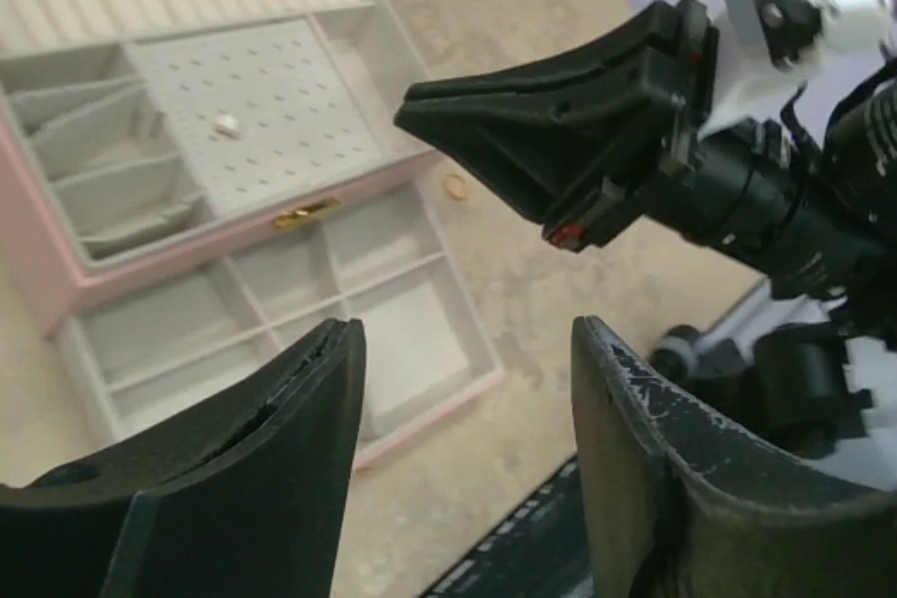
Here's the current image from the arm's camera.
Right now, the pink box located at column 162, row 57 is 27.4 cm from the gripper tips.
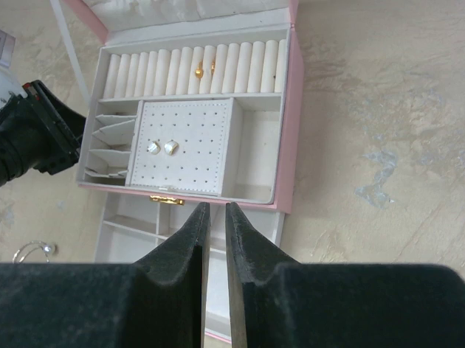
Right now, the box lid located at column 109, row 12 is 30.0 cm from the gripper tips.
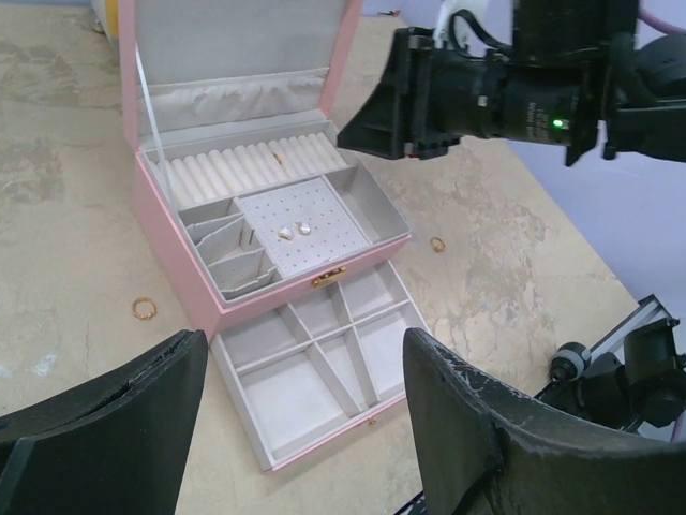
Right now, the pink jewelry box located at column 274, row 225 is 29.2 cm from the gripper tips.
